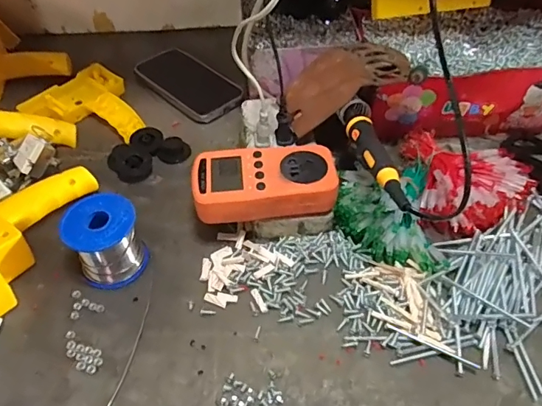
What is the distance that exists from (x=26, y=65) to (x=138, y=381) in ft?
1.536

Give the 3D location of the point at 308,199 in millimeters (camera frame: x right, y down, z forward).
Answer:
(32, -3, 395)

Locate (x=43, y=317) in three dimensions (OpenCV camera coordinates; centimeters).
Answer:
(-19.7, 10.0, 37.2)

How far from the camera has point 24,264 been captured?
1.300 ft

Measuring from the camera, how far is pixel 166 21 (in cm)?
68.4

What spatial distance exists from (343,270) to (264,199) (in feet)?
0.320

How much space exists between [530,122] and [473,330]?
271 millimetres

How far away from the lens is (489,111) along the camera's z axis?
503 millimetres

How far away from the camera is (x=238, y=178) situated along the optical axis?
1.313ft

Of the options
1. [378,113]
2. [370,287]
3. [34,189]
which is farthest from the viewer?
[378,113]

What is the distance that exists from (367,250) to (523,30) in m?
0.329

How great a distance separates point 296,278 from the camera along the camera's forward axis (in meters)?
0.402

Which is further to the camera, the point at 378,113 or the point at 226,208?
the point at 378,113

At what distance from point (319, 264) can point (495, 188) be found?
0.183 meters

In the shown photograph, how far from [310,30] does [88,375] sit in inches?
17.43

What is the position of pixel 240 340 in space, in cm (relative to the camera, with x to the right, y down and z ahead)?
(-2.5, 11.2, 36.5)

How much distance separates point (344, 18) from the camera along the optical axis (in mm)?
557

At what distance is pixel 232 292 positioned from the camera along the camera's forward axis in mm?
392

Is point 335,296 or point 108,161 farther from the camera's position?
point 108,161

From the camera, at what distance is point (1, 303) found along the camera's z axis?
363mm

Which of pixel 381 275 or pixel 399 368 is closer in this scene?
pixel 399 368

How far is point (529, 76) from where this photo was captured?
18.88 inches

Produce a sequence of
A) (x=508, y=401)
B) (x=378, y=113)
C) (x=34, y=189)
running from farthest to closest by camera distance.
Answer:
(x=378, y=113)
(x=34, y=189)
(x=508, y=401)
